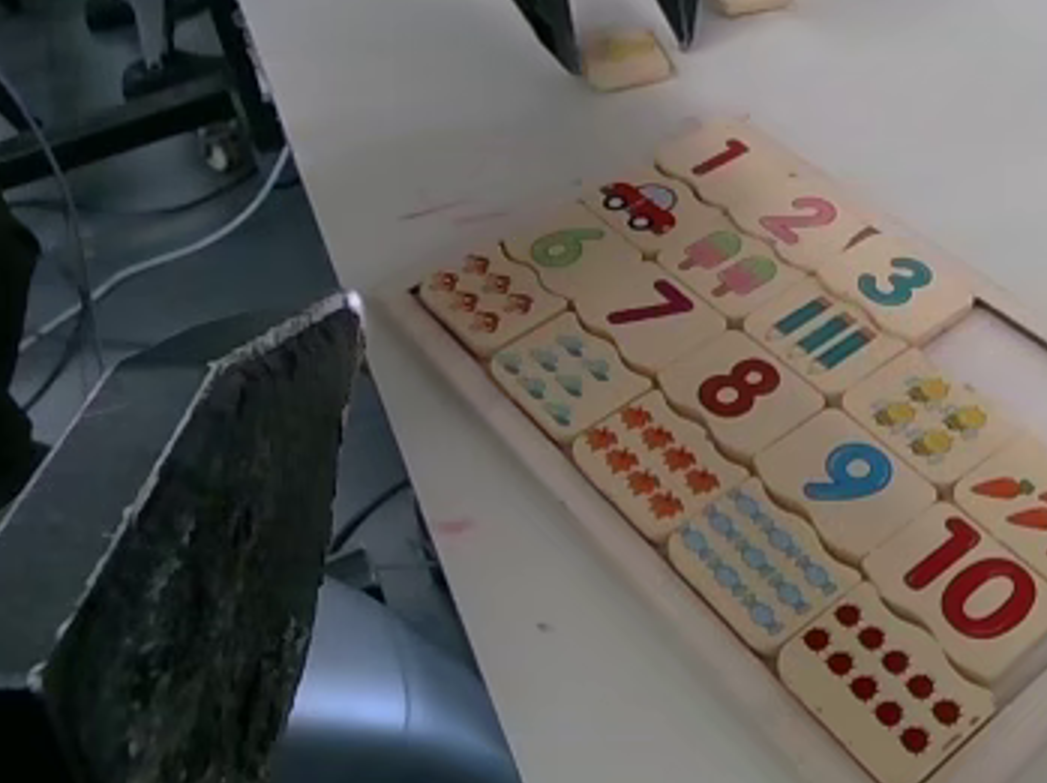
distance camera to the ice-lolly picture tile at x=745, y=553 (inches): 10
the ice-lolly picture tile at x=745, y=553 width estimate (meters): 0.03
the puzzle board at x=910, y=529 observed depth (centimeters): 25
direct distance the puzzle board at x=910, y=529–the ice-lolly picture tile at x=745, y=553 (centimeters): 4
